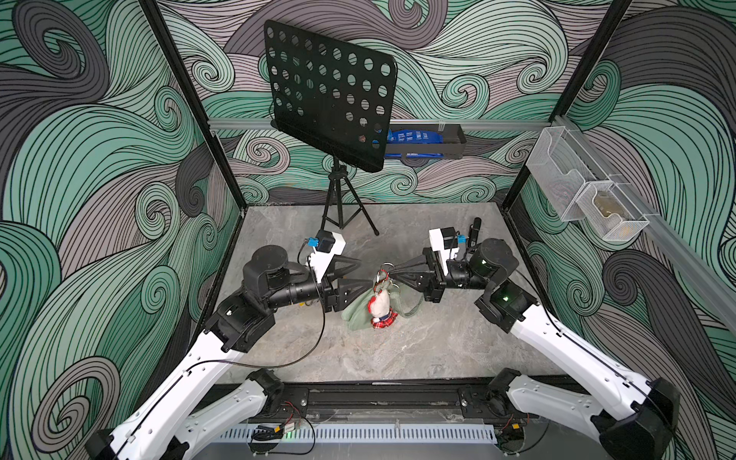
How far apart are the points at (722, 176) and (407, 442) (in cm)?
86.8
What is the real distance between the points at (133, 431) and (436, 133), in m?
1.013
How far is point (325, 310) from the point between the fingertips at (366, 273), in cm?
11.2
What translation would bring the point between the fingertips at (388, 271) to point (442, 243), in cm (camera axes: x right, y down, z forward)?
8.9, -6.3, -7.4
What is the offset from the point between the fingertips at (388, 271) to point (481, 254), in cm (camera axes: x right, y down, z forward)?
15.8, -4.3, -7.6
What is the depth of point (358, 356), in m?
0.830
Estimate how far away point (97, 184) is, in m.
0.591
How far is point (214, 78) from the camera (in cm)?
86.8
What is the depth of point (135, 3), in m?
0.697
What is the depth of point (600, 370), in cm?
42.0
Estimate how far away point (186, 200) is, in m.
0.888
